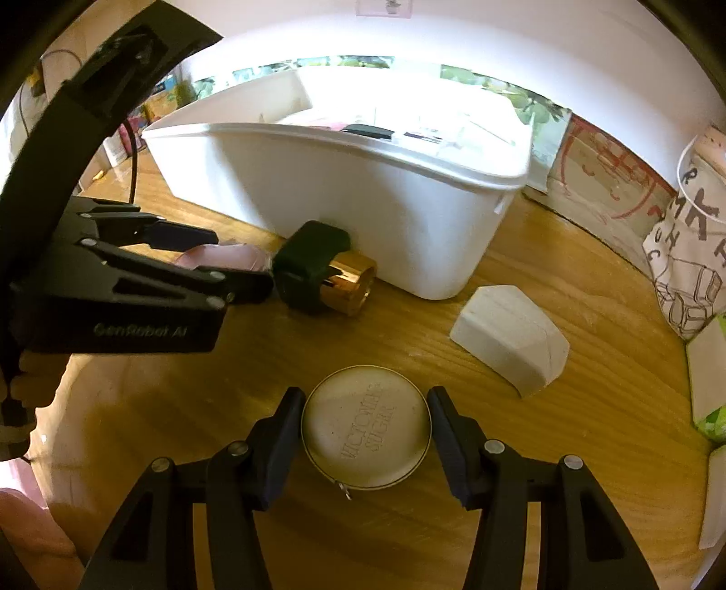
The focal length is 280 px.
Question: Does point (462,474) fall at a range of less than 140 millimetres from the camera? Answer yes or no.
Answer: Yes

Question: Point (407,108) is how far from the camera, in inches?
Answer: 10.0 inches

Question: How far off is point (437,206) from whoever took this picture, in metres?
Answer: 0.097 metres

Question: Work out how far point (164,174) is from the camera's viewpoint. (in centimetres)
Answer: 18.7 centimetres

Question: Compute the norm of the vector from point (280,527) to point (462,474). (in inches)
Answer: 3.2 inches

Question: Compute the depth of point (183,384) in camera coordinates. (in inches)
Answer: 4.8 inches

